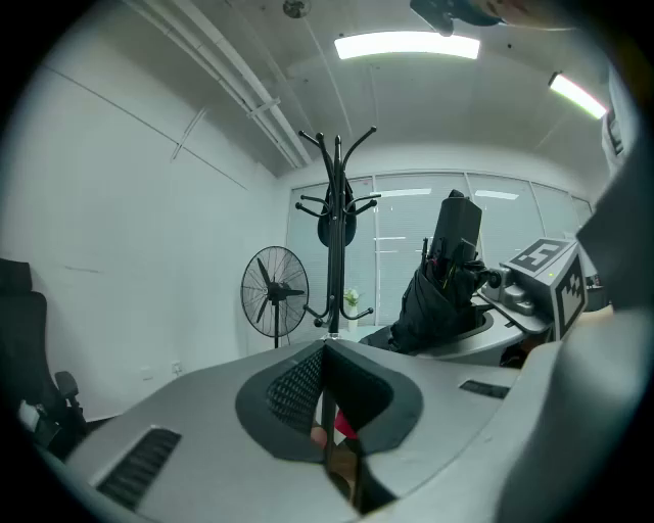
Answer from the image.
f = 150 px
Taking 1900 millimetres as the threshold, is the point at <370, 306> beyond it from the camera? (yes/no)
no
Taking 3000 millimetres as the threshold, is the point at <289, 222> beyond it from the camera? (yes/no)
no
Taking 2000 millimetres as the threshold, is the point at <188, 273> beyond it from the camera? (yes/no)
no
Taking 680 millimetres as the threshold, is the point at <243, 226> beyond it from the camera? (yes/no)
yes
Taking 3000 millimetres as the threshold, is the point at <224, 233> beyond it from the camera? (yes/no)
no
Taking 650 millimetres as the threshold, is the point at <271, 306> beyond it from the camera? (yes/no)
yes
